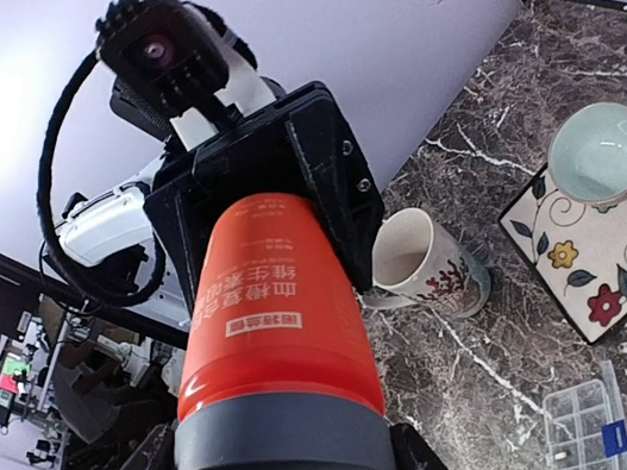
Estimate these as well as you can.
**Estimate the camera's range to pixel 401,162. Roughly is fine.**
765 millimetres

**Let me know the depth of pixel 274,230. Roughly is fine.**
125 millimetres

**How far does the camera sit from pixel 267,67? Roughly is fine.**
616 millimetres

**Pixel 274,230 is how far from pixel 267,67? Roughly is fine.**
563 millimetres

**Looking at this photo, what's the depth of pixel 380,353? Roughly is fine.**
566 millimetres

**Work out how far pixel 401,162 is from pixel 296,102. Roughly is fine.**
623 millimetres

